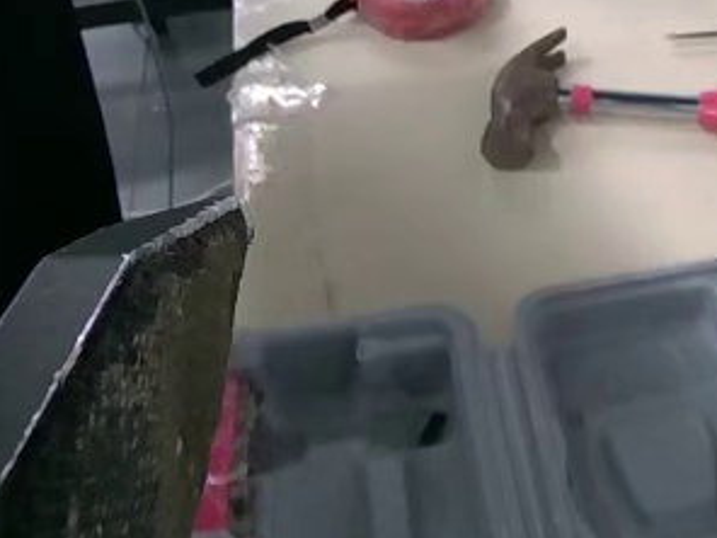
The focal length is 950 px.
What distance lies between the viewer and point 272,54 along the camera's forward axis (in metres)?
0.430

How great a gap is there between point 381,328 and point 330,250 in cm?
6.3

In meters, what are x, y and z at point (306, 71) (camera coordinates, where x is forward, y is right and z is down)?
(0.415, -0.022, -0.086)

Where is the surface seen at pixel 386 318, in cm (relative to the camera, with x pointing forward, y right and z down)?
(27.5, 0.9, 1.4)

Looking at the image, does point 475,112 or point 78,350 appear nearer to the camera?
point 78,350

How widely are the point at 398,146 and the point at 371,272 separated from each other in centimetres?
6.7

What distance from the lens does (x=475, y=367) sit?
10.20 inches

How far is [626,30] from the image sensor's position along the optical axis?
0.391 metres

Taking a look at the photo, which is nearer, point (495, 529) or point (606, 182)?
point (495, 529)

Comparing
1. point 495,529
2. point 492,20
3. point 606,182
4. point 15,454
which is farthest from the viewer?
point 492,20

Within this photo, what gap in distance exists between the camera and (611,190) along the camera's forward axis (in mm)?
326

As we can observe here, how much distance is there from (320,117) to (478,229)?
3.88 inches

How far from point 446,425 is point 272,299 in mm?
85

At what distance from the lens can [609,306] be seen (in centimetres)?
27.1

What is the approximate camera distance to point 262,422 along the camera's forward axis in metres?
0.268

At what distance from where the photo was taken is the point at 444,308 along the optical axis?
0.895 ft

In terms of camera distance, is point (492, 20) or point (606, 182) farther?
point (492, 20)

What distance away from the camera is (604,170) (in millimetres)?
334

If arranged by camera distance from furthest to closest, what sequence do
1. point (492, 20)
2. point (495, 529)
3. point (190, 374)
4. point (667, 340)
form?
point (492, 20)
point (667, 340)
point (495, 529)
point (190, 374)

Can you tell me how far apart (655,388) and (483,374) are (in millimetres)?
47

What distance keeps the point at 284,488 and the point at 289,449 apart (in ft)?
0.039

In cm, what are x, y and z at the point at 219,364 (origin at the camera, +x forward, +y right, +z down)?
(9.5, -1.3, 0.9)

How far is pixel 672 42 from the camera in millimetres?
381
